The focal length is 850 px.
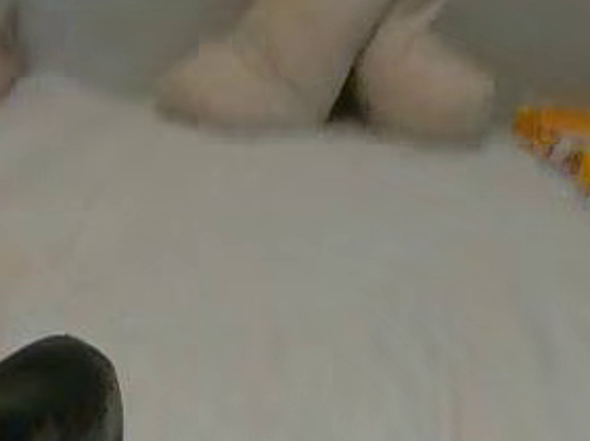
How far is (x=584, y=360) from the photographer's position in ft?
1.99

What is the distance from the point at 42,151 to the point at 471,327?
1.833 feet

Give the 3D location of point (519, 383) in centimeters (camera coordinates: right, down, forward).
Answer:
(15.3, 11.2, 56.9)

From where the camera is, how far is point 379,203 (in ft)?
2.99

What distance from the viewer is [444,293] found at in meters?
0.70

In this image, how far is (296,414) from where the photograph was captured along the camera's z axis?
1.666 ft

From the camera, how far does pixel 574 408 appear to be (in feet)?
1.77

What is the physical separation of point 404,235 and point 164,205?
238mm

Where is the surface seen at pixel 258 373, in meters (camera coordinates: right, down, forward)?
(-0.024, 0.100, 0.552)

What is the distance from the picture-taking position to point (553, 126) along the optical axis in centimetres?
124.2

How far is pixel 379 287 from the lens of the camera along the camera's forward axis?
0.70 meters

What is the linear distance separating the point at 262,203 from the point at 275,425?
1.352 feet

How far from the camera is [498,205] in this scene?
94.1cm

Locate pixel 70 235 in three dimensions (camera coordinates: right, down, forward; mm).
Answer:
(-197, 15, 757)

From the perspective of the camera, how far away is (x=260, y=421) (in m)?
0.50
